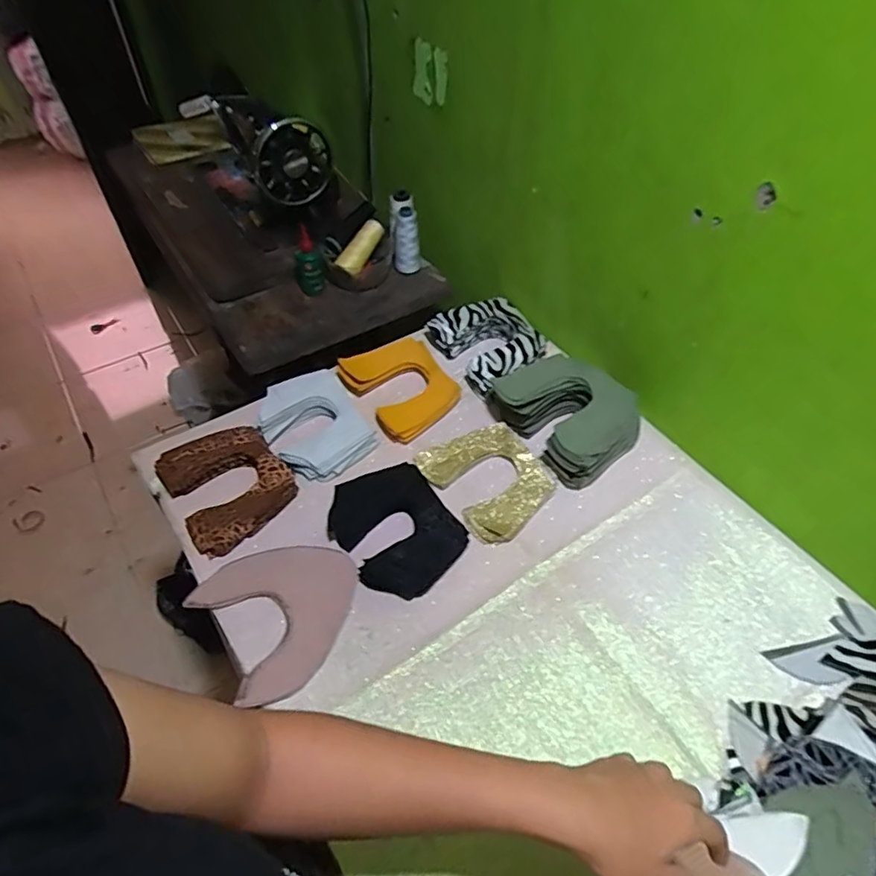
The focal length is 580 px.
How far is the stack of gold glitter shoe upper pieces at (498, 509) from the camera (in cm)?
73.8
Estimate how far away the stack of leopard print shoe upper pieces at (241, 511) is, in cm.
71.9
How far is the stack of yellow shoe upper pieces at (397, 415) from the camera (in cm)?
82.8
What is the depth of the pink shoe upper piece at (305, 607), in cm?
63.2
